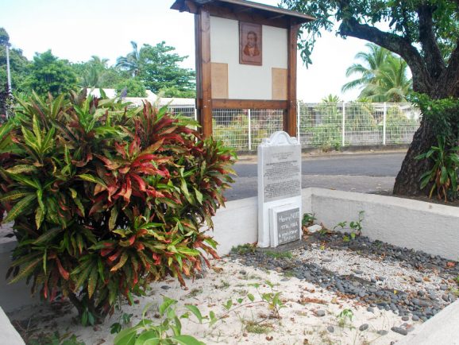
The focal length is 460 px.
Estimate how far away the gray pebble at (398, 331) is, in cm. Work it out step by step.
Endpoints: (391, 327), (407, 333)
Actual size ≈ 12.5 cm
Size in the image = √((407 - 391)² + (333 - 327)²) = 17 px
Distance from the camera = focal length · actual size / size in the image = 460 · 12.5 / 17 = 338.2 cm
